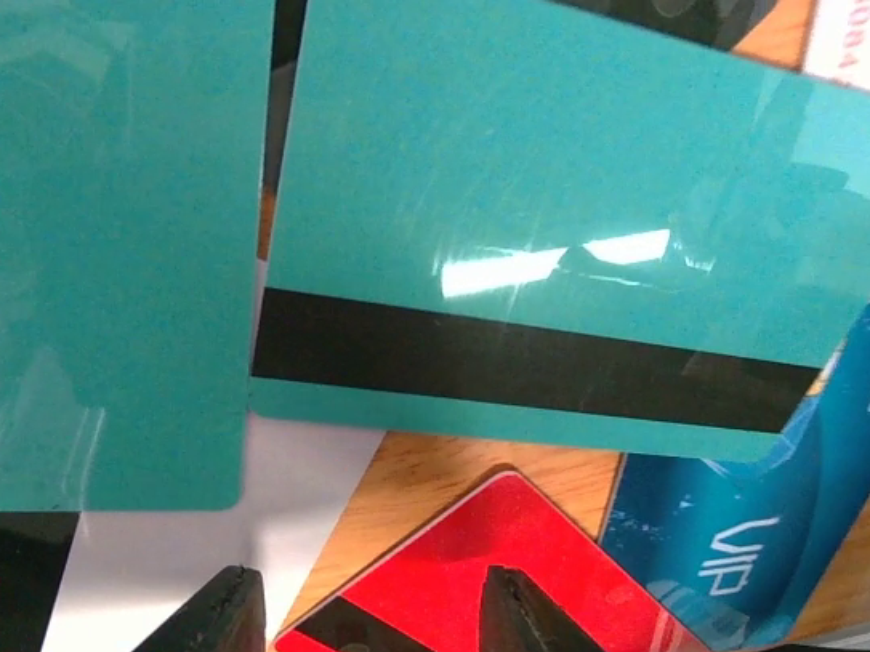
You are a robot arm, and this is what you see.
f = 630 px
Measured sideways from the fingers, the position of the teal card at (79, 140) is 3.0 cm to the left.
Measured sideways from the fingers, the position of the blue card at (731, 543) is 6.7 cm to the right.
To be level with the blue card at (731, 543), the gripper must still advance 2.2 cm.
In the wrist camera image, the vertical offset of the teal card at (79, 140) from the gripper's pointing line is 6.6 cm up.
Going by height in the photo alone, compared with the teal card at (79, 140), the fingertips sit lower.
